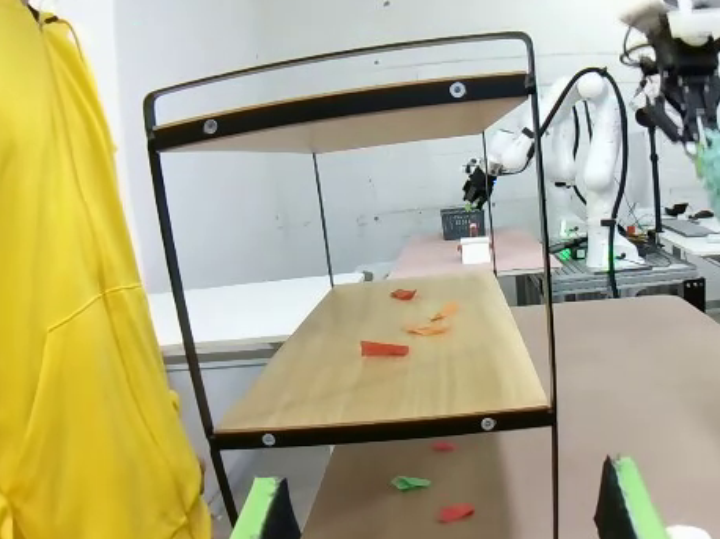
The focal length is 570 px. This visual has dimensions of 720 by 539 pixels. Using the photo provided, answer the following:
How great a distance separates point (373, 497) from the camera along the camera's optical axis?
0.51 metres

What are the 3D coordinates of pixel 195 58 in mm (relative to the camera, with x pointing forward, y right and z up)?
(2516, -787, 1004)

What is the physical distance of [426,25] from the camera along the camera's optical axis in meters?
3.44

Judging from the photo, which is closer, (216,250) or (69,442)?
(69,442)

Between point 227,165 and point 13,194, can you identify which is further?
point 227,165

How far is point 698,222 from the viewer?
2332 millimetres

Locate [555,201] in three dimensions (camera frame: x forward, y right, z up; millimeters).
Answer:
(2802, 1001, 358)

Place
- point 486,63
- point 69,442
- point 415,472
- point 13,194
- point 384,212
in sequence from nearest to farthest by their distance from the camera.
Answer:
1. point 13,194
2. point 69,442
3. point 415,472
4. point 486,63
5. point 384,212

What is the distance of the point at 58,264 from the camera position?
434mm

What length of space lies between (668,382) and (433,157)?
3018 mm

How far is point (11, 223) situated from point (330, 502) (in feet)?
1.23

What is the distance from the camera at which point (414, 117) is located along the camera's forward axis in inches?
12.04

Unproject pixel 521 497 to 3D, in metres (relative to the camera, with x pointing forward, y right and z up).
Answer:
(0.470, 0.144, -0.205)

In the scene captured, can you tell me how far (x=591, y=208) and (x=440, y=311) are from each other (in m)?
1.63

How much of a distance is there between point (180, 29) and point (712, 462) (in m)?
2.55

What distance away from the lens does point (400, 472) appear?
1.802ft

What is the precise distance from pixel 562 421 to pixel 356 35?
3368 millimetres

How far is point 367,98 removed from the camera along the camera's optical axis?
0.28 m

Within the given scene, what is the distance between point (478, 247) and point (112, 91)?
144.3 centimetres

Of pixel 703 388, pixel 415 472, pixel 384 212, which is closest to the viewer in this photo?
pixel 415 472

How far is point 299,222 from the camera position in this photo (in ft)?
12.07

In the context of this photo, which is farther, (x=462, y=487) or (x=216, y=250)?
(x=216, y=250)

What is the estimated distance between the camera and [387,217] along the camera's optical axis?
11.898 ft
